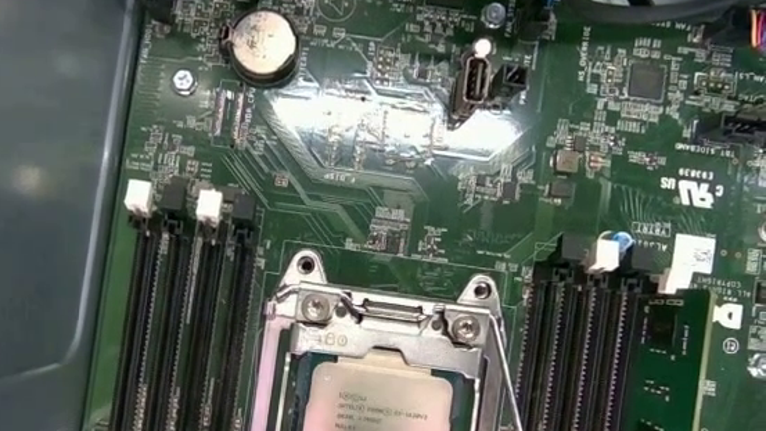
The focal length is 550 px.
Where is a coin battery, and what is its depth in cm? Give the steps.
Position in the image: (261, 45)
Endpoints: (241, 17), (288, 81)
Size in the image = sqrt((288 - 241)^2 + (81 - 17)^2) = 79 px
Real size: about 2.4 cm
Depth = focal length * real size / size in the image = 550 * 2.4 / 79 = 16.7 cm
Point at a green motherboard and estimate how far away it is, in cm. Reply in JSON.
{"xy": [351, 150], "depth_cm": 17.4}
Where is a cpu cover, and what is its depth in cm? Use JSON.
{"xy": [406, 338], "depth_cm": 16.5}
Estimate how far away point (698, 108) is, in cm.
17.5
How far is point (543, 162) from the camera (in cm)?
17.4
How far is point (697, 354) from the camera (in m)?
0.142
